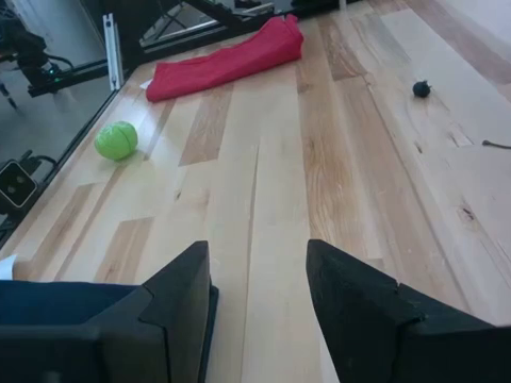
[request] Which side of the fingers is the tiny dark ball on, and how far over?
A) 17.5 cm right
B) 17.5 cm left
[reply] A
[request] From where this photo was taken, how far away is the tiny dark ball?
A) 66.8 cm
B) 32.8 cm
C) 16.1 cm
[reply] B
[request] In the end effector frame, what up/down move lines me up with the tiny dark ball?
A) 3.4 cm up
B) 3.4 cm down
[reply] A
